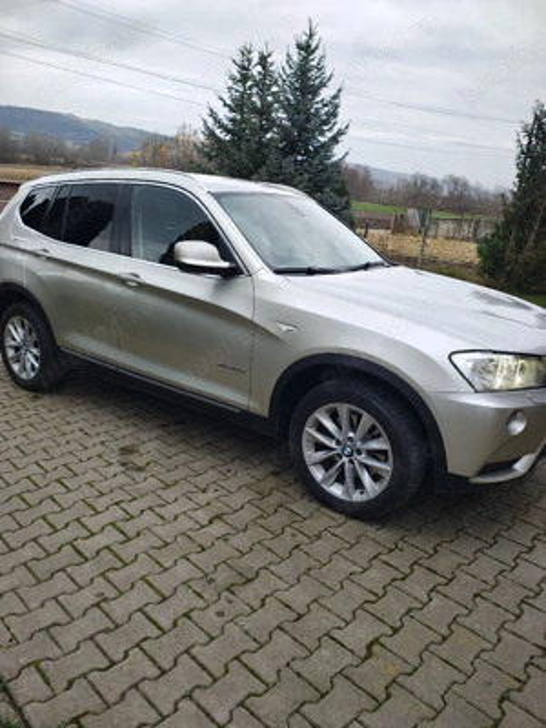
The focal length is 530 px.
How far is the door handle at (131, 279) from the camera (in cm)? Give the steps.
Endpoints: (117, 279), (142, 280)
Actual size ≈ 14.5 cm
Apparent size = √((142 − 117)² + (280 − 279)²) = 25 px
Distance from the camera = focal length × actual size / apparent size = 530 × 14.5 / 25 = 307.4 cm
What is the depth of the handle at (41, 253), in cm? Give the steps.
Endpoints: (31, 252), (50, 253)
Actual size ≈ 13.0 cm
Apparent size = √((50 − 31)² + (253 − 252)²) = 19 px
Distance from the camera = focal length × actual size / apparent size = 530 × 13.0 / 19 = 362.6 cm
